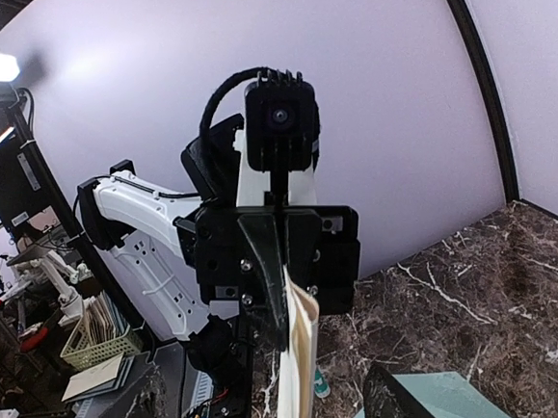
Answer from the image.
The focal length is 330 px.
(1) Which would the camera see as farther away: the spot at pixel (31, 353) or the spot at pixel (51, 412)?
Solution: the spot at pixel (31, 353)
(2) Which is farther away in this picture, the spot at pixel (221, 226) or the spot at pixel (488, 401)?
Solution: the spot at pixel (488, 401)
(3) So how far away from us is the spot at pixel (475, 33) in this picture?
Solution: ~0.575 metres
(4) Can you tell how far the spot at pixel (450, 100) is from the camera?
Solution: ~0.645 metres
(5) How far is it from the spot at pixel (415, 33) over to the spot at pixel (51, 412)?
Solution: ~1.262 metres
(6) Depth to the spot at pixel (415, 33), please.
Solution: ~0.598 metres
